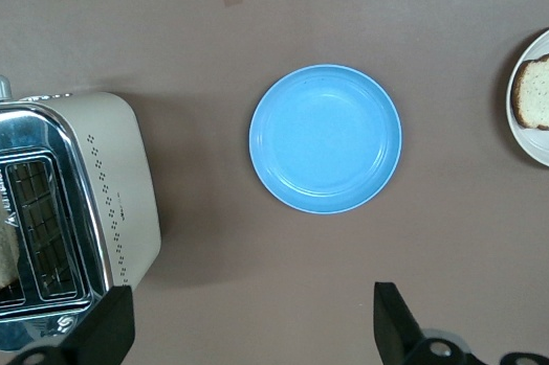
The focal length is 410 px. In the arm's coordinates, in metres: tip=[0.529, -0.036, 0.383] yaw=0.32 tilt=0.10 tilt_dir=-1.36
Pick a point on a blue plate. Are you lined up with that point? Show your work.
Blue plate: pixel (326, 131)
Spot straight below the gripper: (277, 130)
Error right in the image ≈ 0.065 m
Error up in the image ≈ -0.004 m
Image right, in the arm's axes = (cos(yaw), sin(yaw)) = (cos(0.32), sin(0.32)) = (0.949, 0.315)
Image up, in the arm's axes = (-sin(yaw), cos(yaw)) = (-0.315, 0.949)
Move = error right × image right + error up × image up = 0.065 × (0.949, 0.315) + (-0.004) × (-0.315, 0.949) = (0.063, 0.017) m
Goal = tip + move = (0.529, -0.036) + (0.063, 0.017) = (0.592, -0.019) m
Length of the move = √(0.063² + 0.017²) = 0.065 m
Lined up (within 0.02 m)? 0.065 ≥ 0.02, so no
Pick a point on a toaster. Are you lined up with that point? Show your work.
Toaster: pixel (63, 155)
Spot straight below the gripper: (277, 130)
Error right in the image ≈ -0.193 m
Error up in the image ≈ 0.010 m, ignoring height (the point only appears below the landing spot because of the viewpoint)
Image right, in the arm's axes = (cos(yaw), sin(yaw)) = (cos(0.32), sin(0.32)) = (0.949, 0.315)
Image up, in the arm's axes = (-sin(yaw), cos(yaw)) = (-0.315, 0.949)
Move = error right × image right + error up × image up = -0.193 × (0.949, 0.315) + 0.010 × (-0.315, 0.949) = (-0.186, -0.051) m
Goal = tip + move = (0.529, -0.036) + (-0.186, -0.051) = (0.343, -0.087) m
Length of the move = √((-0.186)² + (-0.051)²) = 0.193 m
Lined up (within 0.02 m)? 0.193 ≥ 0.02, so no
